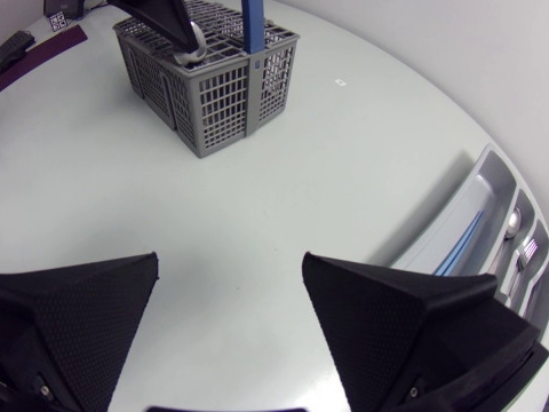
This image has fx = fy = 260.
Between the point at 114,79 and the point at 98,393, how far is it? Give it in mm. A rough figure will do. 482mm
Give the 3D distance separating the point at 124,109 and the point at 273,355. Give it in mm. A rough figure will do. 376mm
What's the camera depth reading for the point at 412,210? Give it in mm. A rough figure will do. 295mm
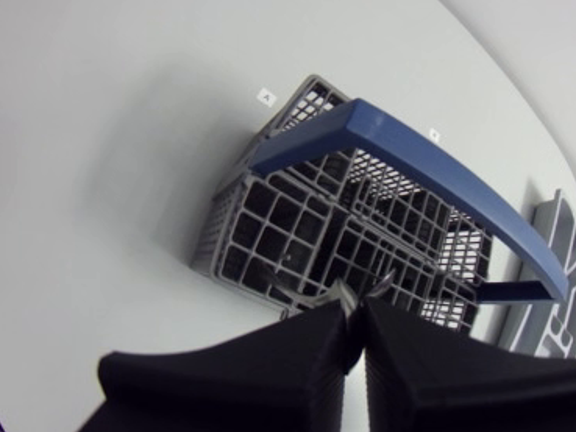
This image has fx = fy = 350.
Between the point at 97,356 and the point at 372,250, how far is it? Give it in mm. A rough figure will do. 243mm
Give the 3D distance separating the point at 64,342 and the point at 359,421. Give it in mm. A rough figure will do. 309mm
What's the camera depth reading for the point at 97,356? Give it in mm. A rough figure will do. 254mm
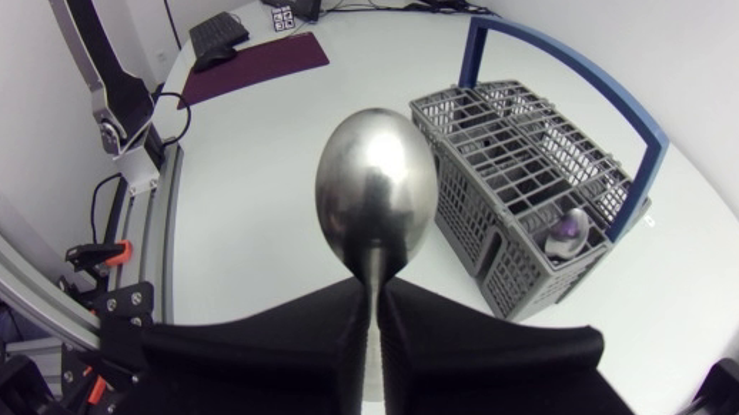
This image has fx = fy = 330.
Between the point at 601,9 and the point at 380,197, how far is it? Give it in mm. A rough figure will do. 785mm
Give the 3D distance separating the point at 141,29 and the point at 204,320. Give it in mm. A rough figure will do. 2843mm
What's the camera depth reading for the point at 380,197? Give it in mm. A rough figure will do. 80mm
